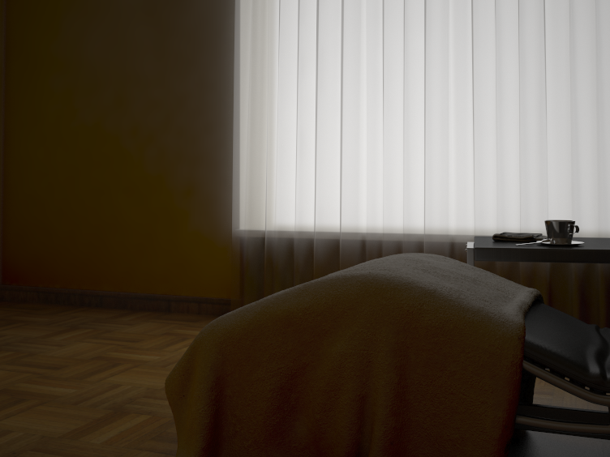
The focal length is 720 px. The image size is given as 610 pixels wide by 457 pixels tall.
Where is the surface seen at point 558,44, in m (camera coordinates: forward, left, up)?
(3.20, -1.16, 0.84)

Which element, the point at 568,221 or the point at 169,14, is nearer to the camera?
the point at 568,221

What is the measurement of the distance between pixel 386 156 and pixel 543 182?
2.46 ft

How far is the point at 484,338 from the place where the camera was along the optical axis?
1568mm

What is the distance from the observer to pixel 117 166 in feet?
13.9

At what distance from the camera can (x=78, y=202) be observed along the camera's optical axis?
4346 mm

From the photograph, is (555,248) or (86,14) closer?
(555,248)

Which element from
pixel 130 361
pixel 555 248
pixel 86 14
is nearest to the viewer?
pixel 555 248

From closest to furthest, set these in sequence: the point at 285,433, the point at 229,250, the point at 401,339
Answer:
1. the point at 401,339
2. the point at 285,433
3. the point at 229,250

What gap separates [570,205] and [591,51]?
0.70m

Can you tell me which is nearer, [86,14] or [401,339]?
[401,339]

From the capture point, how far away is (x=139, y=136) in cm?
416

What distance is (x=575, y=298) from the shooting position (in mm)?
3214

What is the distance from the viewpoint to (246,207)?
3.79 m

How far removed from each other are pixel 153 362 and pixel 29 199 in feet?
6.55

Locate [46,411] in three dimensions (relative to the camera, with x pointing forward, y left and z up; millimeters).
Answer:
(2358, 820, -576)

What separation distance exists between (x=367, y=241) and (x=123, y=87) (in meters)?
1.75

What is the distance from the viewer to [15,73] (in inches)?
177

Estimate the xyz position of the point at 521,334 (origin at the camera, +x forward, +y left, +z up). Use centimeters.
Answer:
(156, -46, -23)

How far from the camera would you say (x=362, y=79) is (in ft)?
11.7

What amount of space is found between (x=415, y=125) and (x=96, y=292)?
2.16 metres

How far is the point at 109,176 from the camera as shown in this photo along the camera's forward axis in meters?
4.25

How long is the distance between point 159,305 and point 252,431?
248 centimetres
